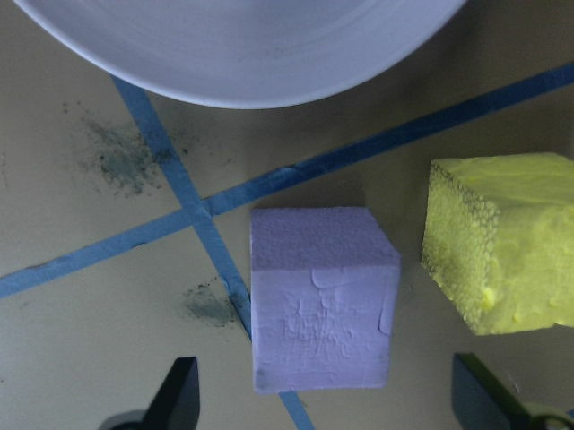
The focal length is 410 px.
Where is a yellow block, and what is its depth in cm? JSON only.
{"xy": [508, 242], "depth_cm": 15.4}
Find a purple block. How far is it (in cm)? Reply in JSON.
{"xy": [318, 300], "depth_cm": 15.6}
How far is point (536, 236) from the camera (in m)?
0.154
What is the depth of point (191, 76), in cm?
15.7
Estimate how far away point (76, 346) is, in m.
0.229
